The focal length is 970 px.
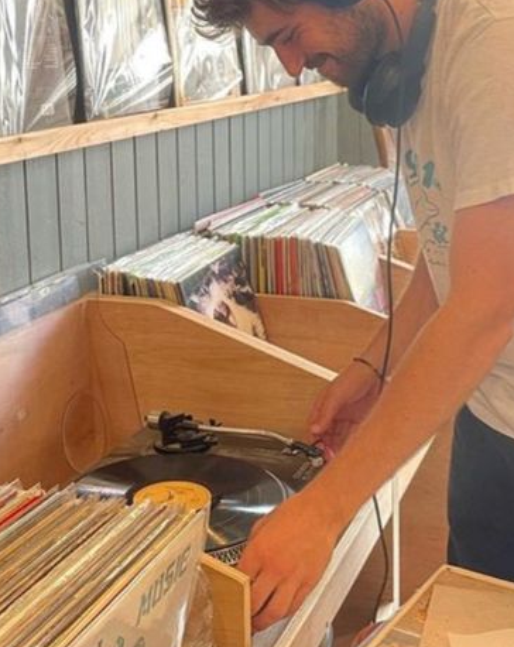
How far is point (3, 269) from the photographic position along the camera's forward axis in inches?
58.4

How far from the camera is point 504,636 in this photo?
111 centimetres

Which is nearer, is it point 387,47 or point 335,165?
point 387,47

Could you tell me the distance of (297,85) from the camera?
2.54 m

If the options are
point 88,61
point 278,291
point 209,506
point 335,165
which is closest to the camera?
point 209,506

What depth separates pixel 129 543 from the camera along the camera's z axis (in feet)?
2.49

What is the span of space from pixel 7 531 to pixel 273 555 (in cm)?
28

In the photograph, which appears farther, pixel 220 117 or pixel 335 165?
pixel 335 165

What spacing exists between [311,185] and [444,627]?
5.43 feet

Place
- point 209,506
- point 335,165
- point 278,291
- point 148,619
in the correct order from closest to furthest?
point 148,619 < point 209,506 < point 278,291 < point 335,165

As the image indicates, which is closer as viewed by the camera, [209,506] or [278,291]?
[209,506]

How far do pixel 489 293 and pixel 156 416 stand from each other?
0.63 m

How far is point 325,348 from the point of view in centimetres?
191

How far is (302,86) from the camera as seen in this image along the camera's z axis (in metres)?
2.58

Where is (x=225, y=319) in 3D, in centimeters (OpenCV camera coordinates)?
(-6, -1, 175)

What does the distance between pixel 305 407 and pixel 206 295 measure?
29cm

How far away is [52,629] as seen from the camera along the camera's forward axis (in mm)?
655

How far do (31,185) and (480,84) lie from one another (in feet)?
2.56

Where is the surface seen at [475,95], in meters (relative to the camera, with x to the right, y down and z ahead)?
(0.24, -0.25, 1.04)

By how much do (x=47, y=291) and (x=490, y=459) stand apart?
0.73 m

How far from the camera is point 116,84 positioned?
1.69 metres

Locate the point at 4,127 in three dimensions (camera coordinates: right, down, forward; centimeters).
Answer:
(-38, -29, 141)

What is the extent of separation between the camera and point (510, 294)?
104 cm
